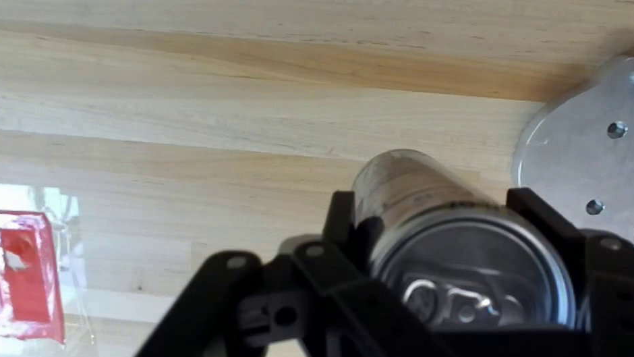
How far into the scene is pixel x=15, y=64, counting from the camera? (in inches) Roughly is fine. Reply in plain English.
The camera is 18 inches from pixel x=15, y=64.
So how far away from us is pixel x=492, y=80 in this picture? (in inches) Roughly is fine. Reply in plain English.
Close to 16 inches.
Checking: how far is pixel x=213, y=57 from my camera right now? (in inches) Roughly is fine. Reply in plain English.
That's 17 inches.
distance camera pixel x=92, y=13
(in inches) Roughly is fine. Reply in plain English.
That's 17 inches.
